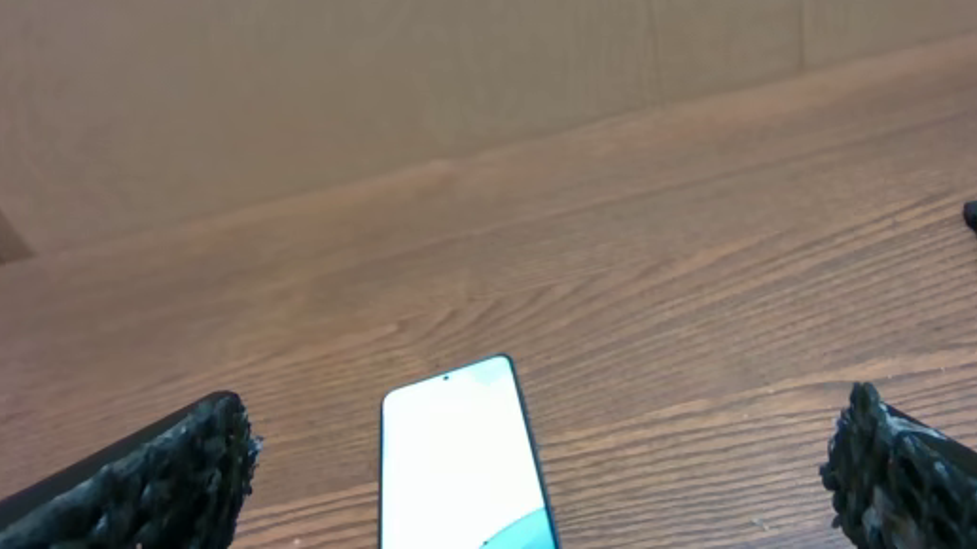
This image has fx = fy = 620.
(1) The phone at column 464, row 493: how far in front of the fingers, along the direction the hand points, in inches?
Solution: 4.7 in.
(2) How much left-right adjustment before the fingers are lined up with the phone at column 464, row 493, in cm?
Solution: Left: 3.9 cm.
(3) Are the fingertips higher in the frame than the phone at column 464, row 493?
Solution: Yes.
